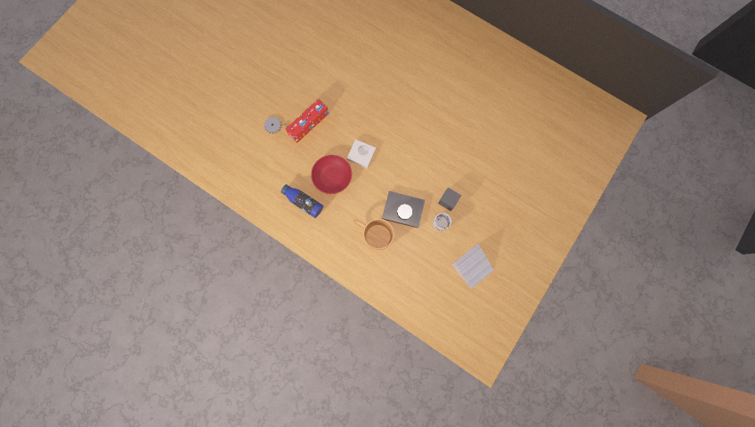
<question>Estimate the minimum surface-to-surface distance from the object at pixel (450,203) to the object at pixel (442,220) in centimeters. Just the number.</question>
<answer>2.5</answer>
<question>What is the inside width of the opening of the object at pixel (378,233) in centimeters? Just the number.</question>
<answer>7.9</answer>
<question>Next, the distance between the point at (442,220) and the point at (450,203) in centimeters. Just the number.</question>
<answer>6.0</answer>
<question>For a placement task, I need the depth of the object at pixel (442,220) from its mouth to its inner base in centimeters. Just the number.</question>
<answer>3.9</answer>
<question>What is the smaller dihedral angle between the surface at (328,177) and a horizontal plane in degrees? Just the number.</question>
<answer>0</answer>
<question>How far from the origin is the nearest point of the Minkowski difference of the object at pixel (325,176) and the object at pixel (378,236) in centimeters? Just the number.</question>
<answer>9.3</answer>
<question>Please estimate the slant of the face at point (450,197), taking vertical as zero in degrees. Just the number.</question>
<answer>89</answer>
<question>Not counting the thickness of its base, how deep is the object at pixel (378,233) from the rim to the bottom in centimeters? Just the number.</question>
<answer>6.0</answer>
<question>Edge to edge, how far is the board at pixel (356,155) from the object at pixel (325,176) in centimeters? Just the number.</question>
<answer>1.2</answer>
